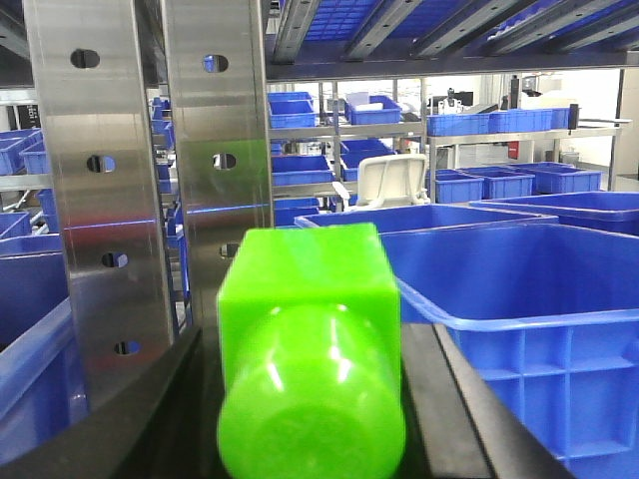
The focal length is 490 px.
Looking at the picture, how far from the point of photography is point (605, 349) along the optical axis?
0.895 feet

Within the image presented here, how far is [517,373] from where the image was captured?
10.50 inches

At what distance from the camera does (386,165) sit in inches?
91.70

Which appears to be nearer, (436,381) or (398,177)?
(436,381)

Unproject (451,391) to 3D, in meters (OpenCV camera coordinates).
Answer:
(0.023, 0.028, 0.079)

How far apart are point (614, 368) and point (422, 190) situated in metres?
2.17

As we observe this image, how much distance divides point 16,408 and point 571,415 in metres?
0.29

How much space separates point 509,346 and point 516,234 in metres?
0.45

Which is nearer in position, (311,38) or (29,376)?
(29,376)

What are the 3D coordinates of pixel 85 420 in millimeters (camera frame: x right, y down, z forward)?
(-34, 31, 75)

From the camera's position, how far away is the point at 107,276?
0.25 m

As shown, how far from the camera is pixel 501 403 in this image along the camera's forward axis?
0.251 feet

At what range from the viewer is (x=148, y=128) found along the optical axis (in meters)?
0.24

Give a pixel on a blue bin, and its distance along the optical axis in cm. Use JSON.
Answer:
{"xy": [519, 300], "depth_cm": 68.8}

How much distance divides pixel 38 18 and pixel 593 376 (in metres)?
0.33

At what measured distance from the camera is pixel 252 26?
0.24 meters

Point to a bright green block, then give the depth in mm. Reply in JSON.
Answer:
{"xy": [311, 289], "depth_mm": 86}

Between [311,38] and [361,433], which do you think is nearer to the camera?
[361,433]

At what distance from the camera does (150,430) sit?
0.247 ft
